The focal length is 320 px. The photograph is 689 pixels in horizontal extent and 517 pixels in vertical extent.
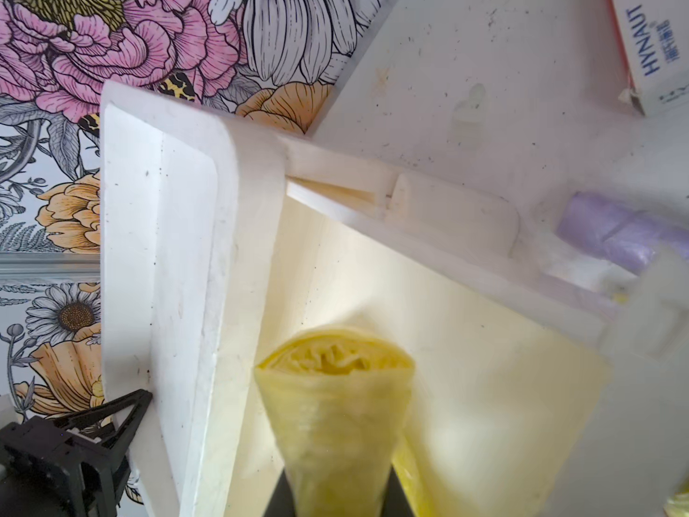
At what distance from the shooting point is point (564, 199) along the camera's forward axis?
25.4 cm

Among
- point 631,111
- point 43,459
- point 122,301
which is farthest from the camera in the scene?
point 122,301

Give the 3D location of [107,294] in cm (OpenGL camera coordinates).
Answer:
(-20.7, -2.9, -26.8)

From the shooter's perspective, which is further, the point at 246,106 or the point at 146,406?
the point at 246,106

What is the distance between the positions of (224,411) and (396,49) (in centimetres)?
39.5

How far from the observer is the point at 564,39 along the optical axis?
257 mm

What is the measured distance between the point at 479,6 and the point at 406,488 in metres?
0.375

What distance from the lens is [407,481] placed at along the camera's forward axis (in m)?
0.153

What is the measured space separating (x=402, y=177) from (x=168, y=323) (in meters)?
0.205

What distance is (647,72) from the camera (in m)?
0.188

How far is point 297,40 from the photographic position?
0.418 meters

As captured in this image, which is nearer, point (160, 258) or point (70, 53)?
point (160, 258)

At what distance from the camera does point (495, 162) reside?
295 millimetres

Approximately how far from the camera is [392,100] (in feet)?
1.261

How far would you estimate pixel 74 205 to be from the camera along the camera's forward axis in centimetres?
50.5

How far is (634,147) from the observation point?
0.735ft

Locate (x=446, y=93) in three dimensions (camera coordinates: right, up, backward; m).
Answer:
(0.104, 0.157, -0.332)

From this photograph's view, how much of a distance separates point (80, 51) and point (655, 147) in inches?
20.98

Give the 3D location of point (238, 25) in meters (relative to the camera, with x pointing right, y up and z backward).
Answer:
(-0.126, 0.257, -0.381)

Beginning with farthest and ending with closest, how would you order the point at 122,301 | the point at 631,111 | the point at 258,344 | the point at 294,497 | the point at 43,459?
1. the point at 122,301
2. the point at 631,111
3. the point at 43,459
4. the point at 258,344
5. the point at 294,497

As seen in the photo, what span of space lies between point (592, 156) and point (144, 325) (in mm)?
400

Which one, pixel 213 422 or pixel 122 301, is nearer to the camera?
pixel 213 422

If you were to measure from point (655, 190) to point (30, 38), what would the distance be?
566 millimetres
